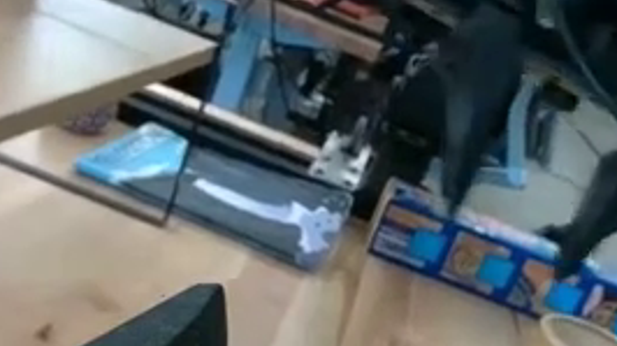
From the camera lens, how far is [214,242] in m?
0.590

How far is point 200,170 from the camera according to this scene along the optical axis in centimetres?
69.6

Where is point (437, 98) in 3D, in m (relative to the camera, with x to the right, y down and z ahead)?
(0.118, -0.068, 0.684)

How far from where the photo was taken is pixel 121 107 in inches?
30.82

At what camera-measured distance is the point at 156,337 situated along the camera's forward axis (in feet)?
0.286

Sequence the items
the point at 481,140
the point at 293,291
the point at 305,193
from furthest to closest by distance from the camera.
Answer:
the point at 305,193 > the point at 293,291 > the point at 481,140

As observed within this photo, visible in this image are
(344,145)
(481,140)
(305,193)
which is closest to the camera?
(481,140)

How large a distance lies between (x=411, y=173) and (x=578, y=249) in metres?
0.421

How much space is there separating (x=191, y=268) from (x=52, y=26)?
192mm

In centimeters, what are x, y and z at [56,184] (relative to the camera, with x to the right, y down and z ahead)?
(-19.4, 0.9, 59.5)

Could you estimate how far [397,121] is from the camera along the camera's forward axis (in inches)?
28.02

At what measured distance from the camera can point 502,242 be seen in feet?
2.158

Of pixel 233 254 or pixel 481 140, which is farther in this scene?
pixel 233 254

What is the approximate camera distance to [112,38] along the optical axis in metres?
0.463

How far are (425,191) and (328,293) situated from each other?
7.28 inches

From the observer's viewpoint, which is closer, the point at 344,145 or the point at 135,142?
the point at 135,142

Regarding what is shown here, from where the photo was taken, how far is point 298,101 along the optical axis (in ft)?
9.163

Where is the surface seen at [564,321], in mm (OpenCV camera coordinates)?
(134, 78, 384)

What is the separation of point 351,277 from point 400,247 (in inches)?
2.88

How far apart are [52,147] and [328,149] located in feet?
1.023

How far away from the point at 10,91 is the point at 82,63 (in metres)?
0.076

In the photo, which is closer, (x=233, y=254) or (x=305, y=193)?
(x=233, y=254)

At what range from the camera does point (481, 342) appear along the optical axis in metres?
0.585
